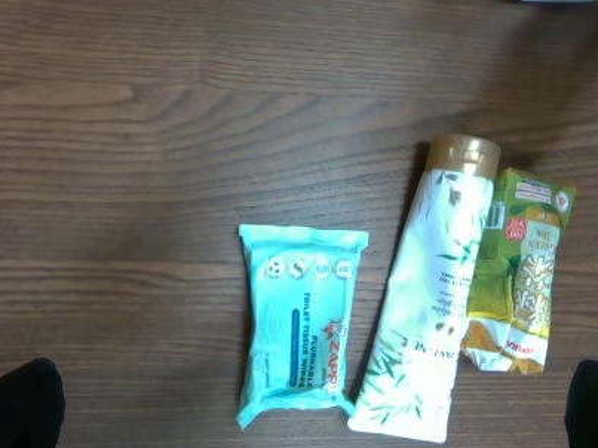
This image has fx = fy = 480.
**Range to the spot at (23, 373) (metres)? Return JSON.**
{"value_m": 0.085}

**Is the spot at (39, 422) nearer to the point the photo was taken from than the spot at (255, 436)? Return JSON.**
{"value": true}

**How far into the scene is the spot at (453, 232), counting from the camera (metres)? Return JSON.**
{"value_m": 0.312}

